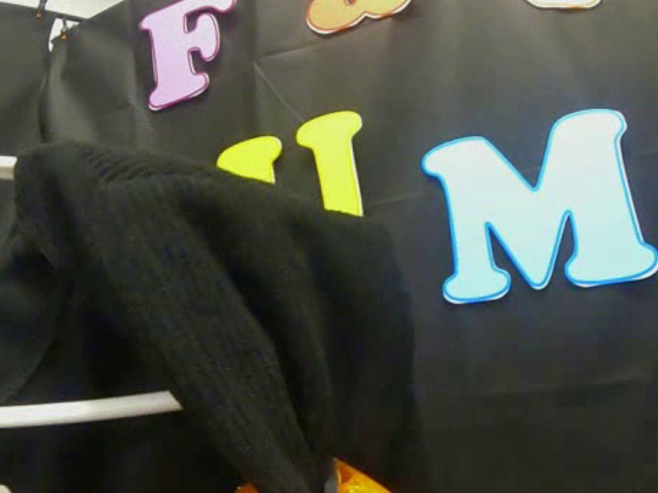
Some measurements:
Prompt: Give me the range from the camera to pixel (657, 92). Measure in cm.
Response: 58.9 cm

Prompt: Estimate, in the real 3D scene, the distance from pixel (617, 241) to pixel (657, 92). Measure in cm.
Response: 31.2 cm

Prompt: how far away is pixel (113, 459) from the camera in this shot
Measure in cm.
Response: 13.4 cm

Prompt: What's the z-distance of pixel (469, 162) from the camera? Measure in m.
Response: 0.704 m

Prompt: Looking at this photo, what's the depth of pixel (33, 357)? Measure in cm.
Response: 12.6 cm

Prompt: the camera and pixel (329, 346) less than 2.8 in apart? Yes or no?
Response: No

